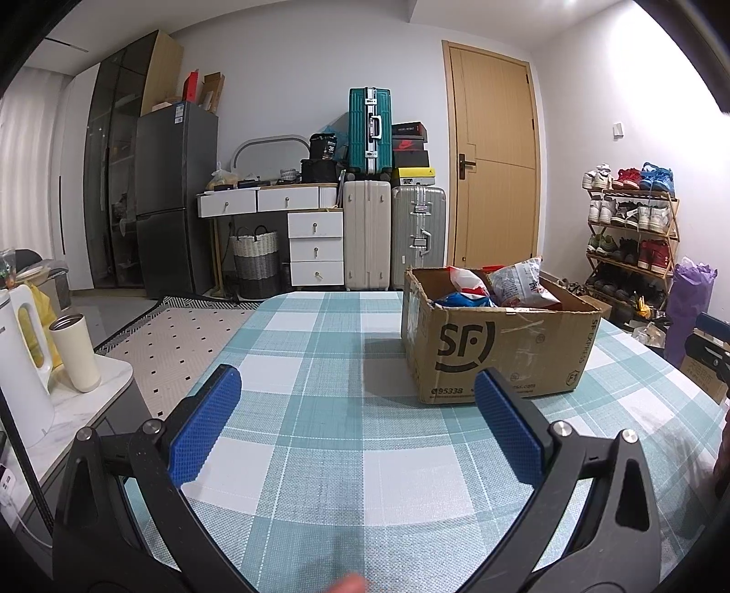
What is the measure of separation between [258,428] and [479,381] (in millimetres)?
235

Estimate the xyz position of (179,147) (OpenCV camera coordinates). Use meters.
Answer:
(-1.426, -1.135, 1.724)

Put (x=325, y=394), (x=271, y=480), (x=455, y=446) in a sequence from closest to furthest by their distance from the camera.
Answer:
(x=271, y=480) < (x=455, y=446) < (x=325, y=394)

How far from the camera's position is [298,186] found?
1.862 m

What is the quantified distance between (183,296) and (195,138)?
1340mm

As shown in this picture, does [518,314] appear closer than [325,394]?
Yes

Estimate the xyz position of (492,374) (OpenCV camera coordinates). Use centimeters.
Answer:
(5.2, 3.3, 9.4)

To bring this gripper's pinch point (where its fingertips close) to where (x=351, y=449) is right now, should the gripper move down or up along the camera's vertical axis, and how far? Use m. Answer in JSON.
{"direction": "down", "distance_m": 0.115}

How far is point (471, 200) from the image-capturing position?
92.68 inches

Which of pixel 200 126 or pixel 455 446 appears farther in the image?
pixel 200 126

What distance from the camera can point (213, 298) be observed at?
6.769 feet

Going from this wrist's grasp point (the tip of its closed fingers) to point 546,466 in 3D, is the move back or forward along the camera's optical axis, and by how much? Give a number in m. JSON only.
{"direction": "back", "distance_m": 0.080}

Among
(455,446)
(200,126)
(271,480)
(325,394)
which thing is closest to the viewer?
(271,480)

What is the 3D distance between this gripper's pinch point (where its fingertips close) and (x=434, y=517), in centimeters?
15.2

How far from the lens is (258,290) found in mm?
2058

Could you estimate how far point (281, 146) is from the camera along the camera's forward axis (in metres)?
2.206

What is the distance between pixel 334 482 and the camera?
19.2cm

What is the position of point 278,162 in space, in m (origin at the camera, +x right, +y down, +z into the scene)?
(-0.695, -1.114, 2.248)

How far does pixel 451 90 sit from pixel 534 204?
1.385 m

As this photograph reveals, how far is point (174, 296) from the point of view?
2045 millimetres

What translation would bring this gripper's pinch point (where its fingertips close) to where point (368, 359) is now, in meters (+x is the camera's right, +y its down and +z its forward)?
(0.018, 0.067, 0.259)

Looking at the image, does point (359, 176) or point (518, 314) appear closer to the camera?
point (518, 314)

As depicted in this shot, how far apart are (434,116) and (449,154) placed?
0.383m

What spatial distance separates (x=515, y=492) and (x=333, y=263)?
1899mm

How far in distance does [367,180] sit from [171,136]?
1.698 meters

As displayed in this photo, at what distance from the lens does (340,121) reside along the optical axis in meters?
2.143

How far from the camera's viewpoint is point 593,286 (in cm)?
155.2
